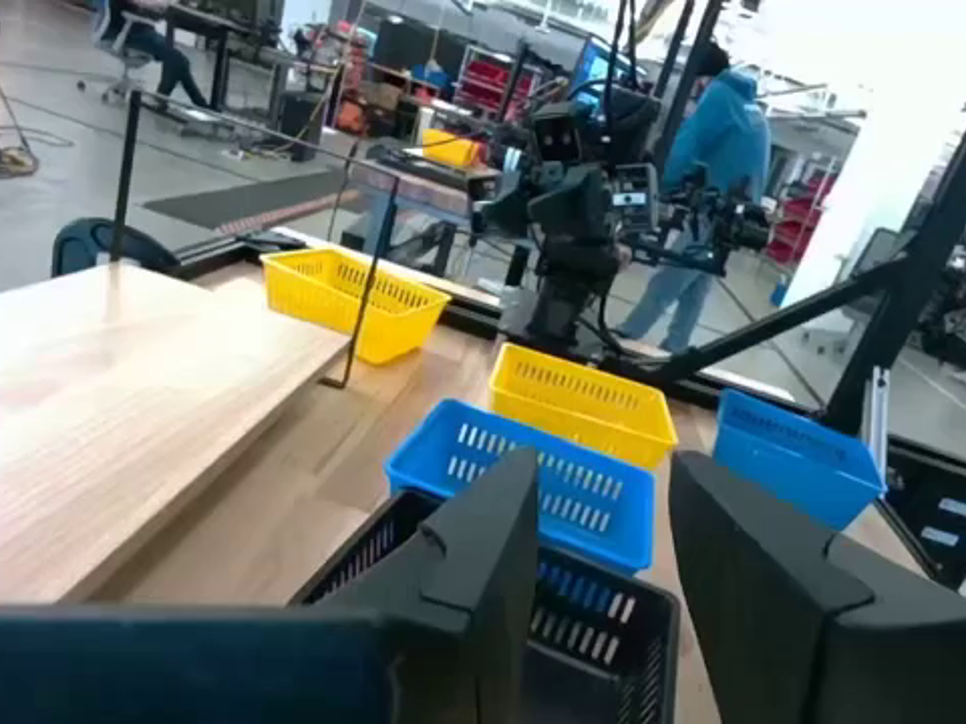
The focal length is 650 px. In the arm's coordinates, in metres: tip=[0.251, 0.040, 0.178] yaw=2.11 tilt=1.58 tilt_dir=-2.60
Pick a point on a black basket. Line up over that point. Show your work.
Black basket: at (602, 626)
Going straight down, the gripper lands: below the picture
Offset right in the picture ≈ 0.070 m
Offset up in the picture ≈ 0.184 m
Picture right, in the arm's axes = (cos(yaw), sin(yaw)) = (cos(2.11), sin(2.11)) = (-0.513, 0.858)
Picture up, in the arm's axes = (-sin(yaw), cos(yaw)) = (-0.858, -0.513)
Move = offset right · picture right + offset up · picture up = 0.070 · (-0.513, 0.858) + 0.184 · (-0.858, -0.513) = (-0.194, -0.034) m
New position = tip + move = (0.251, 0.040) + (-0.194, -0.034) = (0.057, 0.006) m
Distance to move = √((-0.194)² + (-0.034)²) = 0.197 m
Lined up before the move (within 0.02 m)? 0.197 ≥ 0.02, so no
